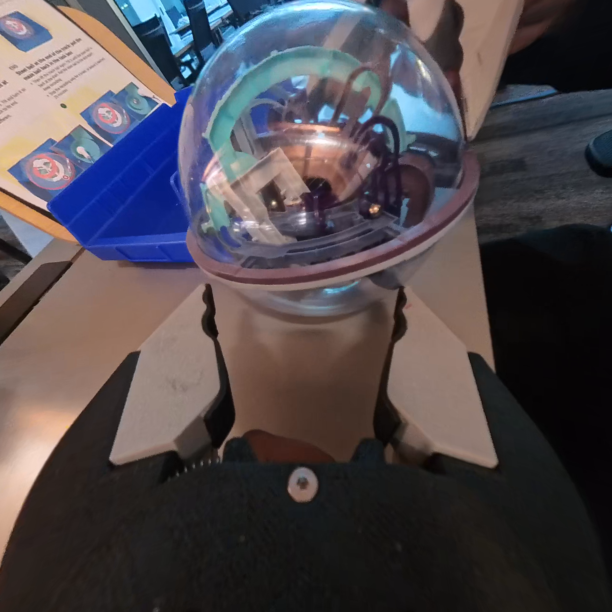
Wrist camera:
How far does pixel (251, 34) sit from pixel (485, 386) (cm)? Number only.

16.0

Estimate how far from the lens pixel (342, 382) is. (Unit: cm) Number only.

17.3

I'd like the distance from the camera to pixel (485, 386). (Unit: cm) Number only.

7.4

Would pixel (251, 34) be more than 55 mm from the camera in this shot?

Yes

